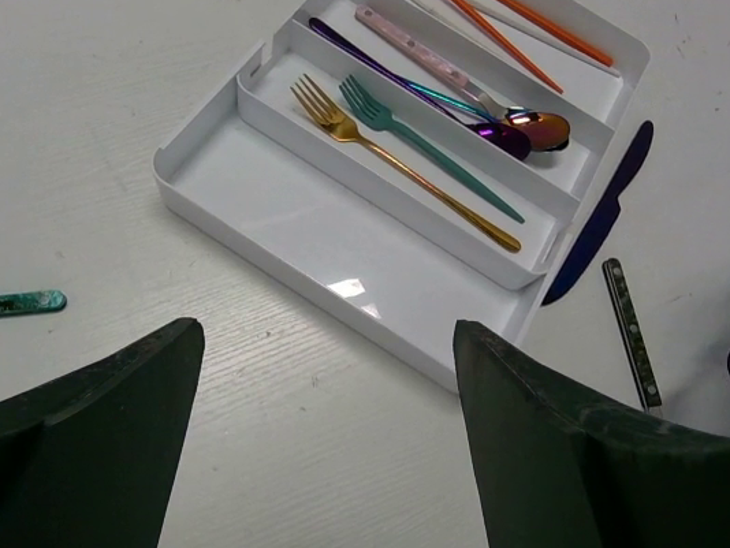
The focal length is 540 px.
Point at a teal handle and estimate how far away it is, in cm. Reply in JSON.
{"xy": [399, 129], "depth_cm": 42.3}
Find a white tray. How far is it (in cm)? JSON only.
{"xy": [298, 201], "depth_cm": 39.9}
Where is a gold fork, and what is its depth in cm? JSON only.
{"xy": [323, 110], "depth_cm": 42.3}
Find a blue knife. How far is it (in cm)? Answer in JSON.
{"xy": [606, 212], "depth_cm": 44.3}
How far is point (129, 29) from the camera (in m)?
0.43
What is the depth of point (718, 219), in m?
0.46
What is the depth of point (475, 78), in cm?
46.4
